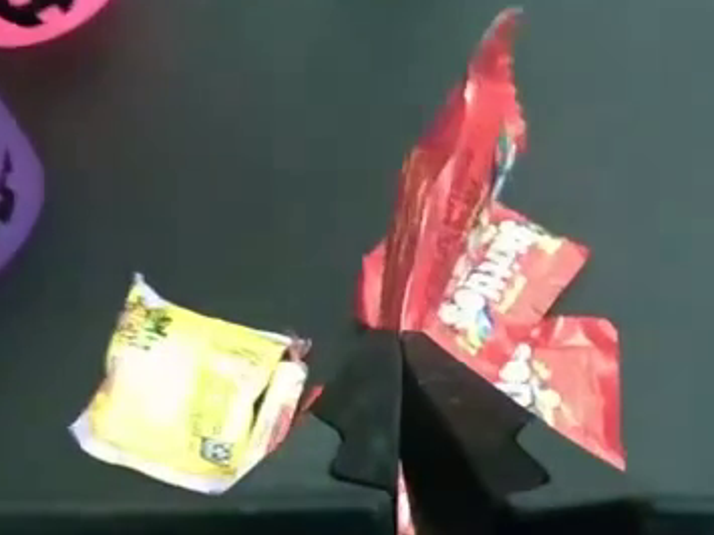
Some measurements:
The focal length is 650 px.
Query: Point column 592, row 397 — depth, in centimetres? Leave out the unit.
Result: 23.4
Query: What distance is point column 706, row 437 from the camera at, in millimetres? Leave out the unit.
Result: 227
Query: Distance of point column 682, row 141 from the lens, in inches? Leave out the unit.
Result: 11.1
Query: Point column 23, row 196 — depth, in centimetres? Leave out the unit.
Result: 30.5
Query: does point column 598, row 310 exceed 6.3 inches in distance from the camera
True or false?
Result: True
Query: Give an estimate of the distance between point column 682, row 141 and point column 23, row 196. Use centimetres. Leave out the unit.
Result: 30.2
